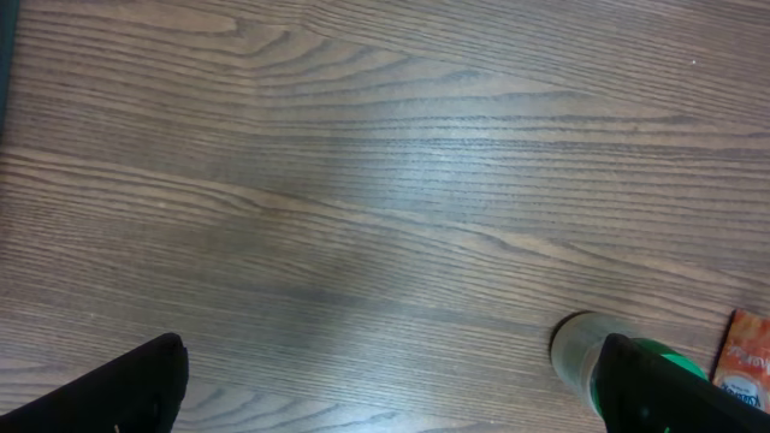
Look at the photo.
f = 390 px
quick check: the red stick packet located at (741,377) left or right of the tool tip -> right
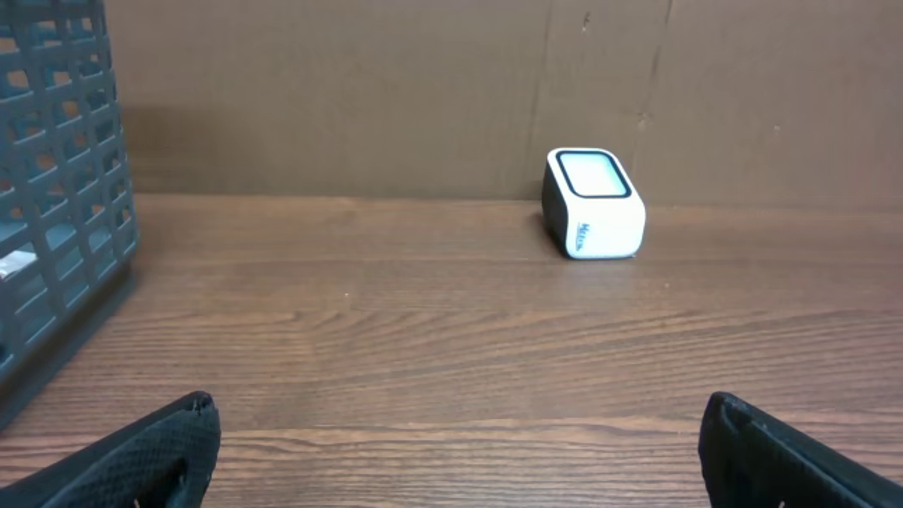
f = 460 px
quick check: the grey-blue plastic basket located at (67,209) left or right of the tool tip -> left
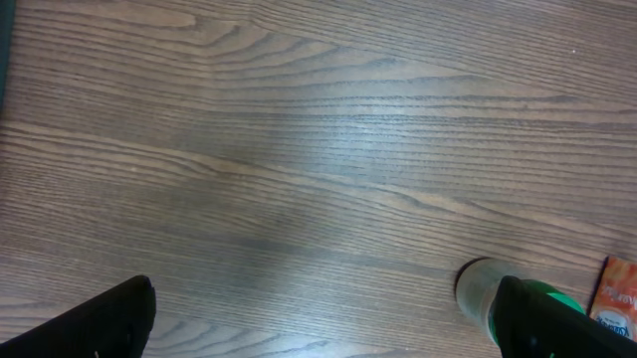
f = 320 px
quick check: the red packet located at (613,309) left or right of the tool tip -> right
